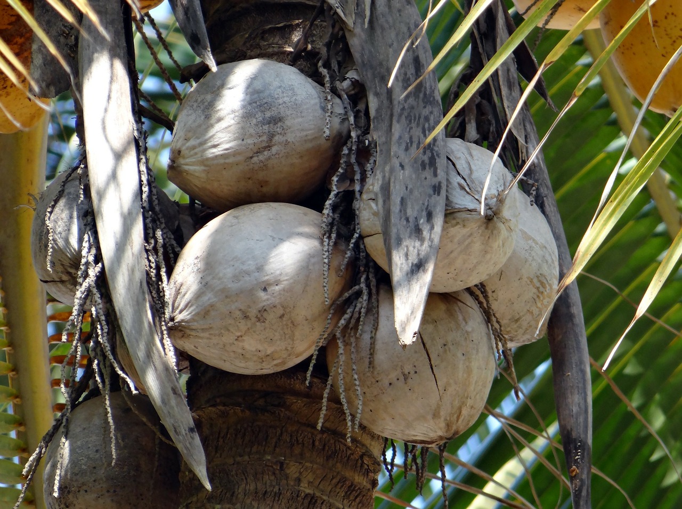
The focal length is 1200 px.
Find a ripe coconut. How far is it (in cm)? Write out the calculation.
Pixel: (253, 289)
Endpoints: (194, 356), (318, 213)
Apparent span = sqrt((318 - 194)**2 + (356 - 213)**2) = 189 px
Physical span ~ 21.2 cm
Distance from the camera = focal length * physical span / apparent span = 1200 * 21.2 / 189 = 134.6 cm
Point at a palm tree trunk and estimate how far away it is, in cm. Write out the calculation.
Pixel: (277, 445)
Endpoints: (195, 419), (376, 475)
Apparent span = sqrt((376 - 195)**2 + (475 - 419)**2) = 189 px
Physical span ~ 22.5 cm
Distance from the camera = focal length * physical span / apparent span = 1200 * 22.5 / 189 = 142.9 cm
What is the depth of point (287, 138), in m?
1.391
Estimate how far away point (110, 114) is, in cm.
134.1
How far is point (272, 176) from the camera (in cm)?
140.3
